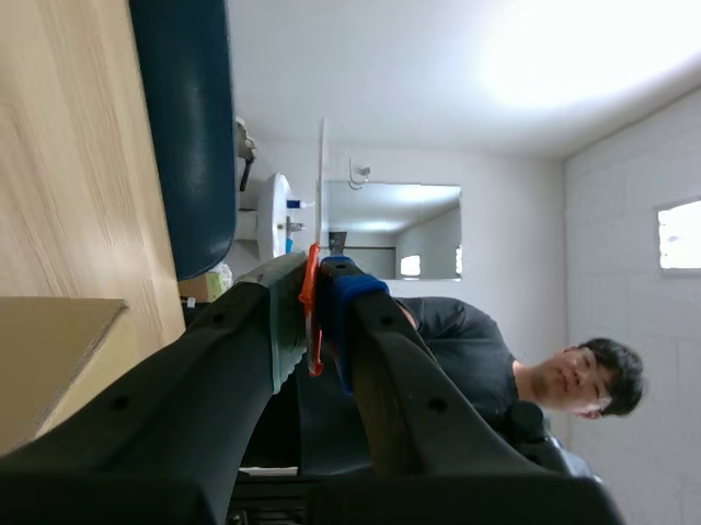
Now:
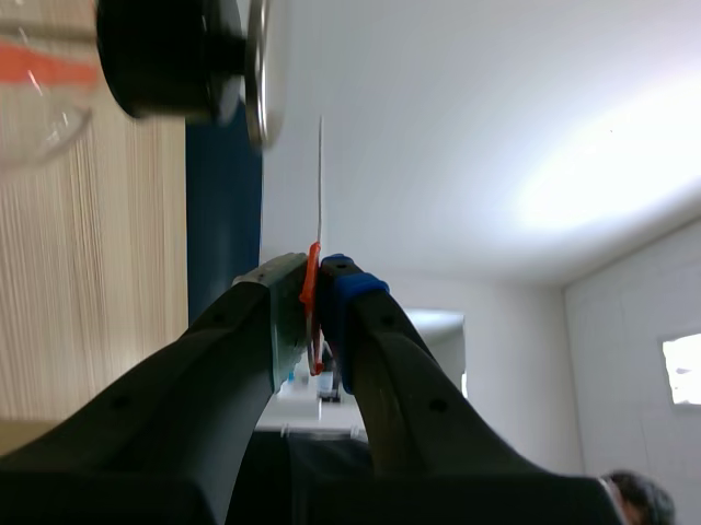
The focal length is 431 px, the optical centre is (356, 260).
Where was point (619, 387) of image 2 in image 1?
[609, 256]
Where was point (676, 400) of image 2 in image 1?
[664, 267]
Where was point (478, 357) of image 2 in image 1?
[473, 231]
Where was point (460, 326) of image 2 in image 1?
[457, 200]
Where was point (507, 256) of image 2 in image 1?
[508, 126]
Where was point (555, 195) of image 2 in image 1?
[565, 52]
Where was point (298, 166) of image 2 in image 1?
[278, 26]
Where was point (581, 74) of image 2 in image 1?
out of view
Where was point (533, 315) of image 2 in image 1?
[531, 188]
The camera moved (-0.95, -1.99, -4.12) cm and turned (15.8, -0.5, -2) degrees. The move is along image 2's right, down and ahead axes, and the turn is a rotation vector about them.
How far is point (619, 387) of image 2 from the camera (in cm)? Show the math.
Same point in image 1: (609, 256)
Lens distortion: small
Without the rotation = (609, 256) rotated by (-15.8, 0.5, 2) degrees = (622, 387)
Parallax in x = 622 - 619 = 3 px, too small to triangulate
Depth ≈ 231.8 cm
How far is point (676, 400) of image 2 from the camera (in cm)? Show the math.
Same point in image 1: (664, 267)
Lens distortion: small
Without the rotation = (664, 267) rotated by (-15.8, 0.5, 2) degrees = (682, 402)
Parallax in x = 682 - 676 = 6 px, too small to triangulate
Depth ≈ 195.5 cm
